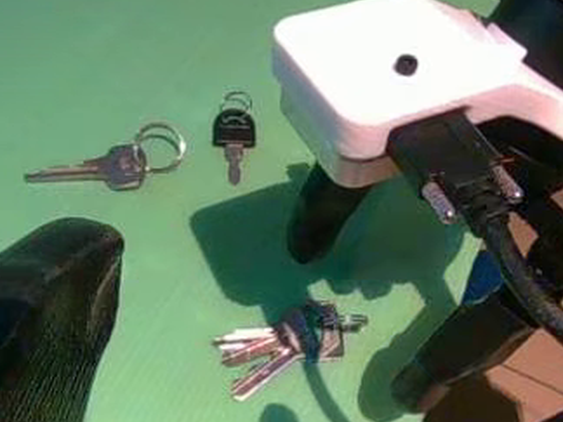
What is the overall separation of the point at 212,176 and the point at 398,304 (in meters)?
0.101

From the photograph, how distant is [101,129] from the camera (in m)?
0.329

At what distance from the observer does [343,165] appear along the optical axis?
0.176 metres

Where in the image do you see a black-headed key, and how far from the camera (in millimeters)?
(233, 132), 335 millimeters

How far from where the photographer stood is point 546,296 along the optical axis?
0.148m

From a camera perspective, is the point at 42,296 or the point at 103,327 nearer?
the point at 42,296

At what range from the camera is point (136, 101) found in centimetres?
34.2

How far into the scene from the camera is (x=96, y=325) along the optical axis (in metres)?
0.096

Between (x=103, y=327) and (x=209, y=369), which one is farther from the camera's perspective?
(x=209, y=369)

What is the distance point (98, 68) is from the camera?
352 millimetres

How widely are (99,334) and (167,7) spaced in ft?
1.044

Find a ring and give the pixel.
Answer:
(181, 145)

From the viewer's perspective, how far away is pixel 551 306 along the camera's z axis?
146 millimetres

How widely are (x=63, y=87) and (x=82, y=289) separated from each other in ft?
0.901

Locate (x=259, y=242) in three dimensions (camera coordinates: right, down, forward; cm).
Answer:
(-0.9, 1.4, 30.7)

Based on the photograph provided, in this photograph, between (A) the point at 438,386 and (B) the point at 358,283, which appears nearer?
(A) the point at 438,386

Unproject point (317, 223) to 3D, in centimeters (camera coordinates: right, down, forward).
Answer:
(1.3, 0.5, 25.7)

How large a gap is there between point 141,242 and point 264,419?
9.0cm

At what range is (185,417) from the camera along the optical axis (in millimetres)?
261
